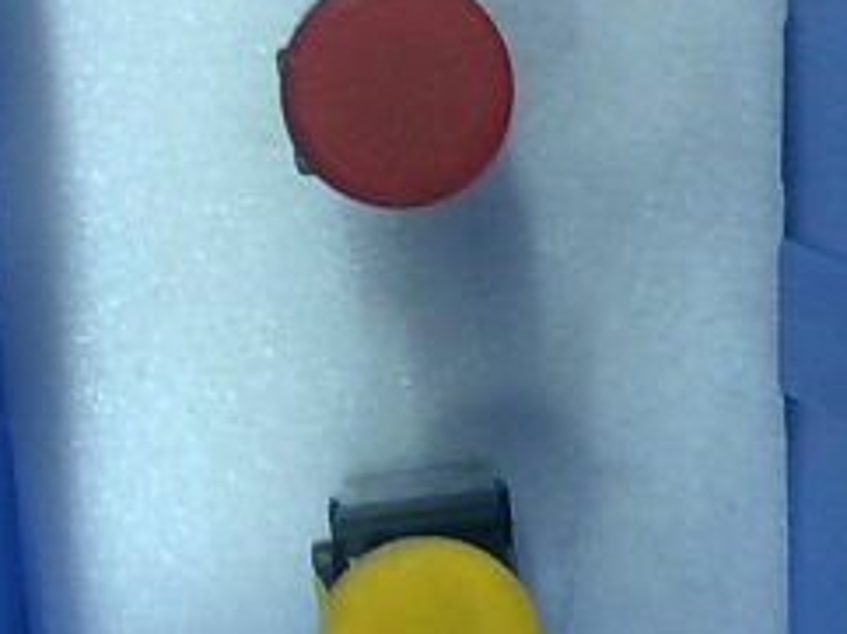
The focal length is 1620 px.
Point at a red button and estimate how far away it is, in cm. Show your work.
Position in the image: (393, 68)
Endpoints: (281, 91), (512, 91)
Span in pixels = 512 - 281 = 231 px
Physical span ≈ 3.7 cm
Depth = focal length × physical span / span in pixels = 1620 × 3.7 / 231 = 25.9 cm
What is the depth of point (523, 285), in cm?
32.4
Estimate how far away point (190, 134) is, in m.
0.316
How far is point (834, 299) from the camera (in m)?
0.304
